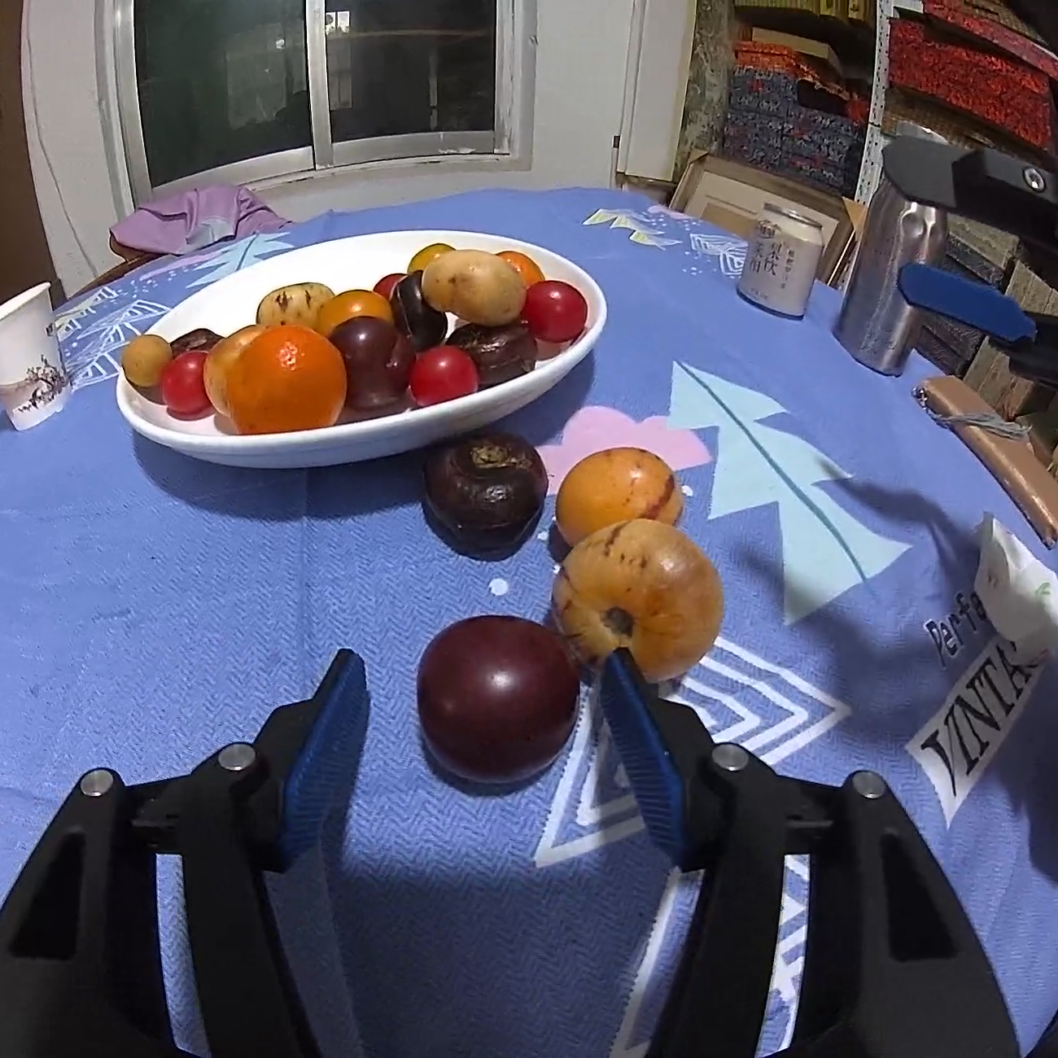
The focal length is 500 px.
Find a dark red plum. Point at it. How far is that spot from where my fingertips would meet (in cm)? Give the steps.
Where the fingertips would meet: pixel (480, 666), depth ~ 13.1 cm
Dark red plum: pixel (498, 698), depth ~ 9.6 cm
Forward = object depth - fingertip depth = 9.6 - 13.1 = -3.5 cm
Right of the fingertips ~ 0.4 cm
Down from the fingertips ~ -0.3 cm
Total distance = sqrt(forward**2 + right**2 + down**2) = sqrt((-3.5)**2 + 0.4**2 + (-0.3)**2) = 3.5 cm
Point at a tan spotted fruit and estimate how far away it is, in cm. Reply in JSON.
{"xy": [640, 599], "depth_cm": 10.6}
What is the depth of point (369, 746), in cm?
12.2
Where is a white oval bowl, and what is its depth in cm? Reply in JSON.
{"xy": [555, 371], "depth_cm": 17.6}
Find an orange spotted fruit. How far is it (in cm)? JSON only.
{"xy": [618, 495], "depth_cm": 13.5}
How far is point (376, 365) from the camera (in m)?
0.18
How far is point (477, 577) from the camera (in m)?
0.16
